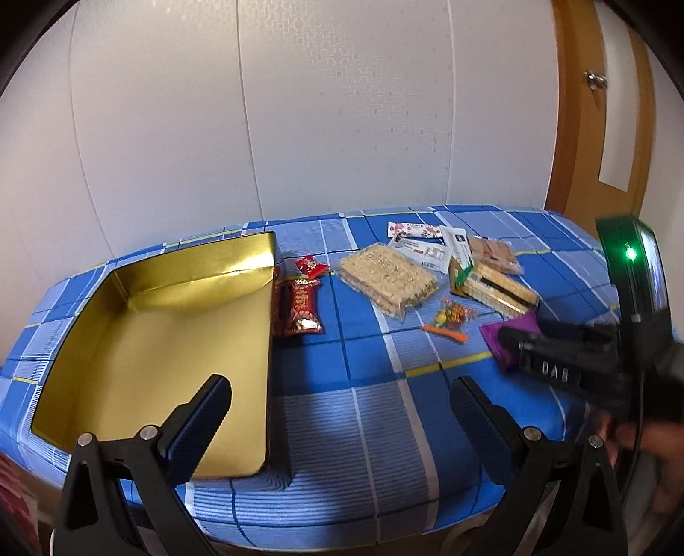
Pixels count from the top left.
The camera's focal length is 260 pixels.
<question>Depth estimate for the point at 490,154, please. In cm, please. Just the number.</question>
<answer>46.1</answer>
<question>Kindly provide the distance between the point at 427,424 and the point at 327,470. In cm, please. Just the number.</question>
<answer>8.2</answer>
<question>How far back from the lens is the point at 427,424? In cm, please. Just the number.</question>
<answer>17.7</answer>
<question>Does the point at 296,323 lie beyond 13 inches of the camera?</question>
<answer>nope</answer>
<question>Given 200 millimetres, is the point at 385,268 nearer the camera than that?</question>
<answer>nope</answer>
